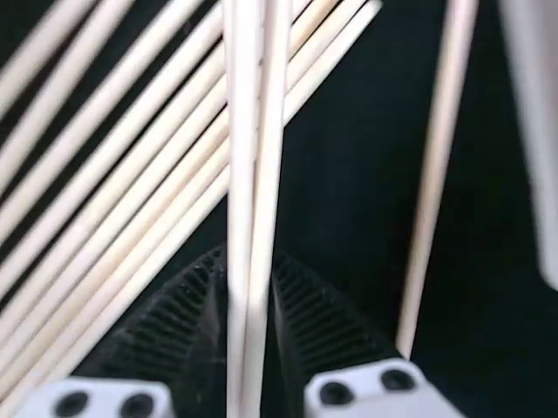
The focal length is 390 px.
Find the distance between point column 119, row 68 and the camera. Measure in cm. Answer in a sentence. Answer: Its depth is about 11.6 centimeters.
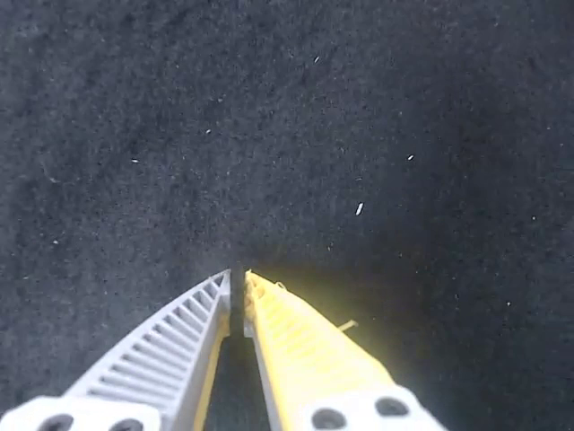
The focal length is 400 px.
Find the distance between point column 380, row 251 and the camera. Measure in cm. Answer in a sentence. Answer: Its depth is about 14.2 centimeters.
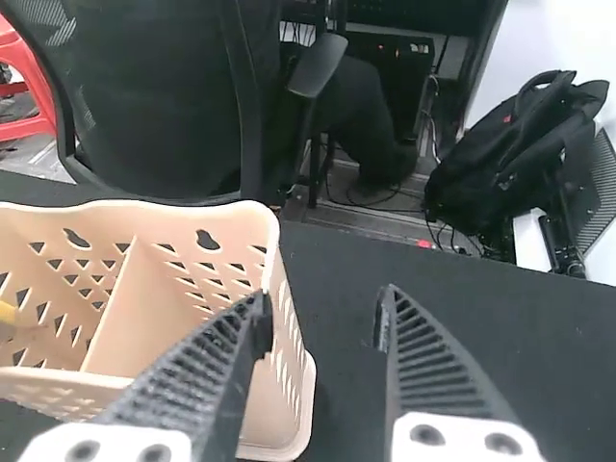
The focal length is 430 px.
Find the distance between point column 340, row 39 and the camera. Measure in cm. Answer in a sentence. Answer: Its depth is about 83.8 centimeters.
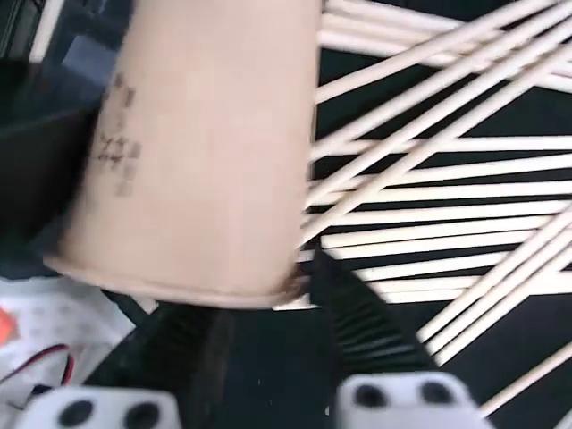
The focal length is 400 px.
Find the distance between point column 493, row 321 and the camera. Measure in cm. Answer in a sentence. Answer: Its depth is about 20.7 centimeters.
